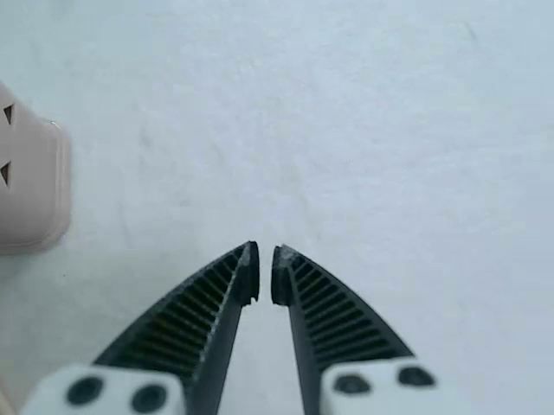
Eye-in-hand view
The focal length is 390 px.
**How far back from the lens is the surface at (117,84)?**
22.1cm.

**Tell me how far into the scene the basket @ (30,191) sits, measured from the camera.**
17.4cm.

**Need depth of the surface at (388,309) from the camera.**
19.0cm.

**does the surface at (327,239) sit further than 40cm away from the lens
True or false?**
False.

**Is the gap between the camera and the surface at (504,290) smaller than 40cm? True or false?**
True.

